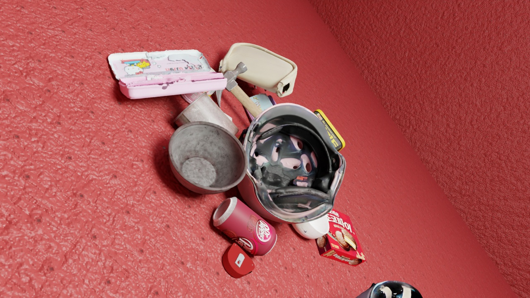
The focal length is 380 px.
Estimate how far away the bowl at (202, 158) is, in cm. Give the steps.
Endpoints: (169, 157), (245, 157)
Physical size ≈ 13.9 cm
Size in pixels = 245 − 169 = 76 px
Distance = focal length × physical size / size in pixels = 380 × 13.9 / 76 = 69.5 cm
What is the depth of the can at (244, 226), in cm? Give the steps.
Endpoints: (217, 206), (272, 248)
Physical size ≈ 12.5 cm
Size in pixels = √((272 − 217)² + (248 − 206)²) = 69 px
Distance = focal length × physical size / size in pixels = 380 × 12.5 / 69 = 68.8 cm
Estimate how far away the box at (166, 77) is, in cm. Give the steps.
Endpoints: (116, 79), (221, 73)
Physical size ≈ 20.9 cm
Size in pixels = √((221 − 116)² + (79 − 73)²) = 105 px
Distance = focal length × physical size / size in pixels = 380 × 20.9 / 105 = 75.6 cm
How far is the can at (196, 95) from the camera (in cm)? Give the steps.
Endpoints: (183, 98), (214, 70)
Physical size ≈ 9.6 cm
Size in pixels = √((214 − 183)² + (98 − 70)²) = 42 px
Distance = focal length × physical size / size in pixels = 380 × 9.6 / 42 = 86.9 cm
